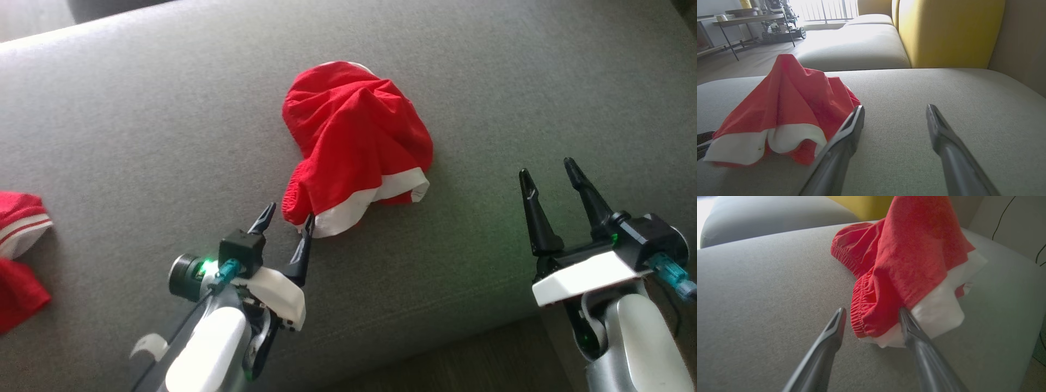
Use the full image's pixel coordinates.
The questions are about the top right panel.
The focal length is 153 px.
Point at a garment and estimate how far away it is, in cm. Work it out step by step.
Pixel: (784, 109)
Edge pixels: (748, 165), (823, 73)
Size in the image = √((823 - 748)² + (165 - 73)²) = 119 px
True size ≈ 14.6 cm
Distance = focal length × true size / size in the image = 153 × 14.6 / 119 = 18.8 cm
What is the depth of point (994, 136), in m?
0.242
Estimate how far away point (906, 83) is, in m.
0.392
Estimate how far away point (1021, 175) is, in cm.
18.8
